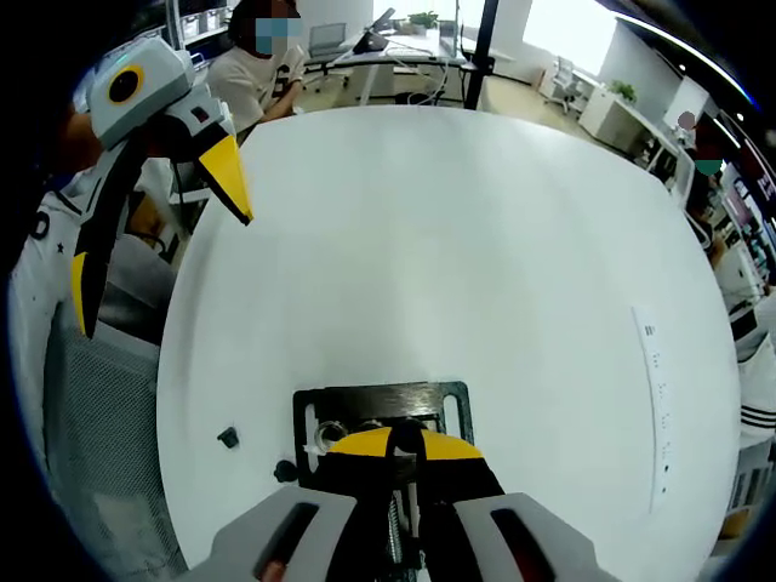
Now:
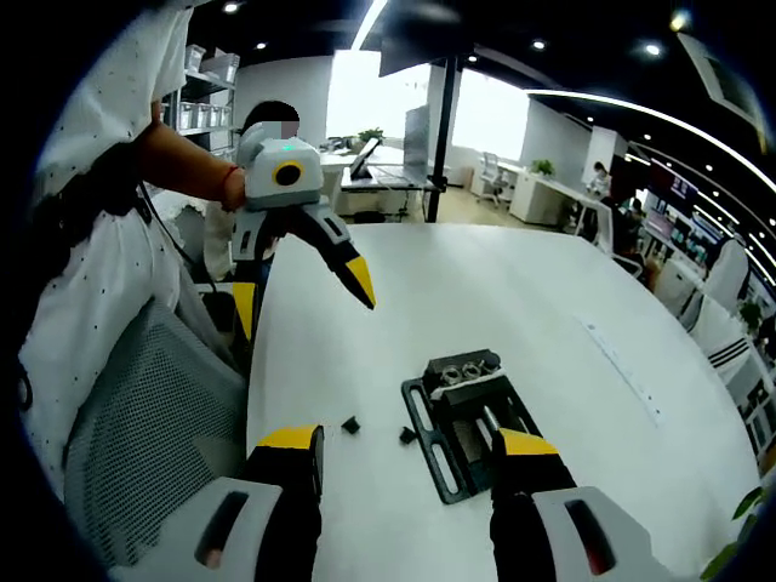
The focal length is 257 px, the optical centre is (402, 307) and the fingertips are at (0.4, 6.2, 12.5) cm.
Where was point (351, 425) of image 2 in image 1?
[228, 439]
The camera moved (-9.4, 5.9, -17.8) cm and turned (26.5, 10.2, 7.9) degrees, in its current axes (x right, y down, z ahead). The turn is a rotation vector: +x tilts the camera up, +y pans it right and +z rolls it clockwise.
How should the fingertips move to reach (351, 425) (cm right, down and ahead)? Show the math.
In image 1: (228, 439)
Lens distortion: too large to triangulate
Estimated depth ≈ 23.8 cm
Right of the camera ≈ -5.1 cm
Down from the camera ≈ 11.9 cm
From the fingertips = (right, down, depth) − fingertips = (-5.1, 11.9, 23.8) − (0.4, 6.2, 12.5) = (-5.5, 5.7, 11.3) cm
Would closing now pinch that exact spot? no
